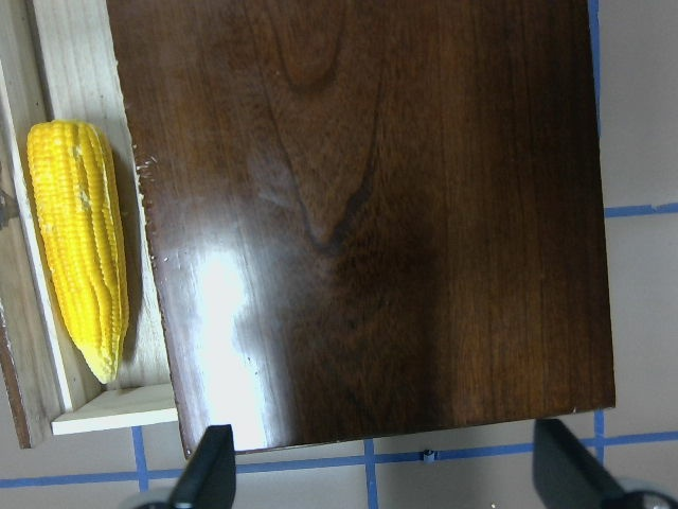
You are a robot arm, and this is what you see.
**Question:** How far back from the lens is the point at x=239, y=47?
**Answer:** The camera is 26.9 cm from the point at x=239, y=47.

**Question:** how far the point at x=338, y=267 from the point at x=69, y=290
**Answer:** approx 19.9 cm

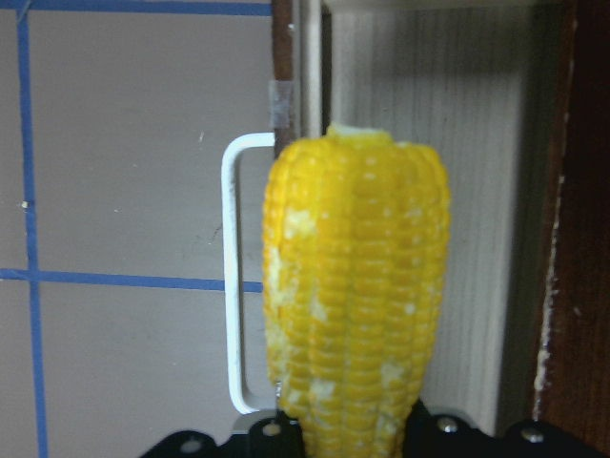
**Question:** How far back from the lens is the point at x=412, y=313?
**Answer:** The camera is 10.6 cm from the point at x=412, y=313.

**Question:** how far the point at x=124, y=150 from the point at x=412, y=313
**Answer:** approx 35.7 cm

